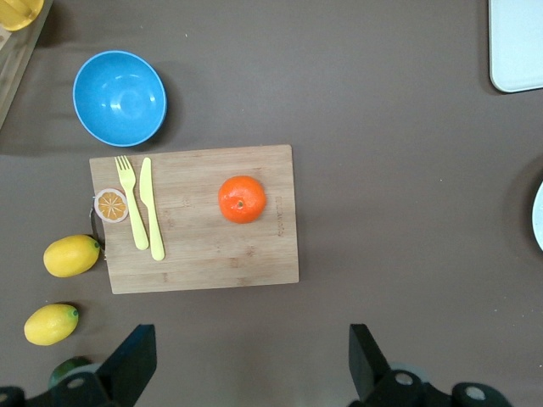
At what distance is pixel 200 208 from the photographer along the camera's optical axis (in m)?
0.548

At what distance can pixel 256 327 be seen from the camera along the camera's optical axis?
603 mm

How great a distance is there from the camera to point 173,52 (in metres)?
0.516

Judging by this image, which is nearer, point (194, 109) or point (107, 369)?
point (107, 369)

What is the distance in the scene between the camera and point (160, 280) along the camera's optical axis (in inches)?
22.49

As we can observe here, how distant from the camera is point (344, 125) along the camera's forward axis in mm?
539

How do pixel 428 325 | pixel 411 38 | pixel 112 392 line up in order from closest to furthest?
pixel 112 392, pixel 411 38, pixel 428 325

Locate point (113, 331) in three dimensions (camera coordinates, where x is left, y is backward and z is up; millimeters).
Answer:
(297, -602, -229)

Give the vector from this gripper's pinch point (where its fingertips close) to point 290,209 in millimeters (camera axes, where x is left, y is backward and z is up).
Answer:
(-38, -387, 59)

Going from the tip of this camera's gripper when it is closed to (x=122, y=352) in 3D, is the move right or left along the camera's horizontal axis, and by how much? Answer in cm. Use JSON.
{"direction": "left", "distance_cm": 4.7}

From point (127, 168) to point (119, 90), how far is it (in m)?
0.122

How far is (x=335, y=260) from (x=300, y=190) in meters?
0.141

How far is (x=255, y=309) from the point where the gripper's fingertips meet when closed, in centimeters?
45.0

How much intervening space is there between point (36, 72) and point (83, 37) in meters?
0.096

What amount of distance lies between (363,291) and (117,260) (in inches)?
17.16

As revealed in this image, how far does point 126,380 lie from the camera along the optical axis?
4.78 inches

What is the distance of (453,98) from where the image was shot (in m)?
0.534

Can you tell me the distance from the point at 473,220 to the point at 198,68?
0.532 meters

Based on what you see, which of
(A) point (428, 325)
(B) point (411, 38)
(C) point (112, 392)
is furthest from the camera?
(A) point (428, 325)

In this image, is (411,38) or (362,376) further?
(411,38)

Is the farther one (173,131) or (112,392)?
(173,131)

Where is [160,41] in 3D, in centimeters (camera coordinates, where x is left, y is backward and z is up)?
(17.8, -51.3, 26.1)

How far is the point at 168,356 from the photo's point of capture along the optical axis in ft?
2.010

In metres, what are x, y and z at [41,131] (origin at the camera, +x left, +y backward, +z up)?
(0.382, -0.536, 0.124)

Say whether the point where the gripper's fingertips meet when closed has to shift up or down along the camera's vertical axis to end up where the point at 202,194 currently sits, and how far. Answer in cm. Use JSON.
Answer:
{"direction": "up", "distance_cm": 8.3}

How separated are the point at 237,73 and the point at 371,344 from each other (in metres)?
0.487

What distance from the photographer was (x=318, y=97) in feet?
1.742
